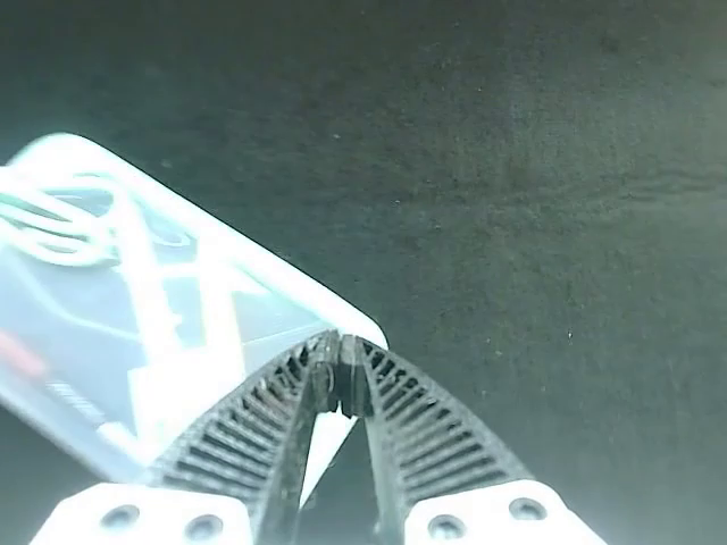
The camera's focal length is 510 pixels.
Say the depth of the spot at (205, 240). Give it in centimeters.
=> Around 26.7 centimeters
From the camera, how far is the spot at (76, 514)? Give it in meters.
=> Around 0.072 meters
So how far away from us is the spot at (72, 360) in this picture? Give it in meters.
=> Around 0.246 meters
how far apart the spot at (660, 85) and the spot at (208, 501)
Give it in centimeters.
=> Around 33.6 centimeters
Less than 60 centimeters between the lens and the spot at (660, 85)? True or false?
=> True
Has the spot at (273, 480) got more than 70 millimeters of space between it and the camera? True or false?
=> True
